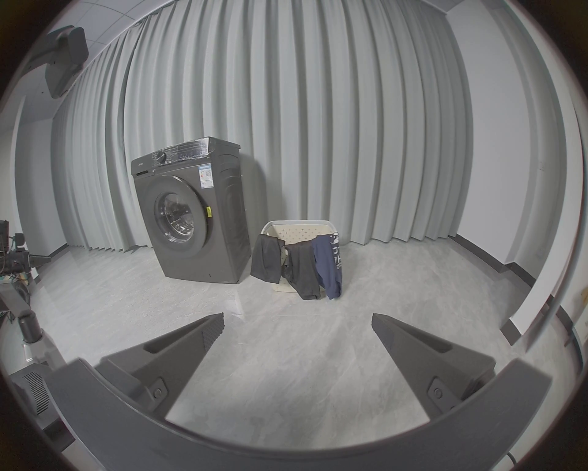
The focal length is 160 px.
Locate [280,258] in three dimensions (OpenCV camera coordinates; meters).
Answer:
(-0.065, 0.104, 0.729)

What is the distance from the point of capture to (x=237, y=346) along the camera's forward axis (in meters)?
0.57

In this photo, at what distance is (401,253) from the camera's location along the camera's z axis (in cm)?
121.5

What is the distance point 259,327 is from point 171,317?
49.7cm

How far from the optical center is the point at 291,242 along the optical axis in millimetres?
1003

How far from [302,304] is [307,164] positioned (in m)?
0.96

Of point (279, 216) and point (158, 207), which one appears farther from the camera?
point (279, 216)

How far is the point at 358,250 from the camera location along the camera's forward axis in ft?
4.27

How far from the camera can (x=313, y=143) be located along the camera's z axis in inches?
41.79

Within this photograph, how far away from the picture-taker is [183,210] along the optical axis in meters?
0.85

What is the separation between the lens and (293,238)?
0.99 m

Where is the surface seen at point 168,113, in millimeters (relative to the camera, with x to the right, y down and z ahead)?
(-1019, -985, 879)

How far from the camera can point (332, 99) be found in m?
0.95

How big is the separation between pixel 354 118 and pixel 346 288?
1189 mm

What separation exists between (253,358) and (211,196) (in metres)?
0.74

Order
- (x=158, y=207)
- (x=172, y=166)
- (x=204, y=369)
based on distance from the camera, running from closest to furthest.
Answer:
(x=204, y=369), (x=172, y=166), (x=158, y=207)

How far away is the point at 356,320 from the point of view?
68.2 cm

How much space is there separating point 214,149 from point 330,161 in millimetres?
828

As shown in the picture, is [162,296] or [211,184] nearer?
[211,184]

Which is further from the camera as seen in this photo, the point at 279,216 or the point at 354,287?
the point at 279,216

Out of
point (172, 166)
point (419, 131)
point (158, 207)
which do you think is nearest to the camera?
point (172, 166)

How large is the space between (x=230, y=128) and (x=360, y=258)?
1395 millimetres

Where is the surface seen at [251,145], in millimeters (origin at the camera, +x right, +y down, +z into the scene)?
(-321, -676, 1086)
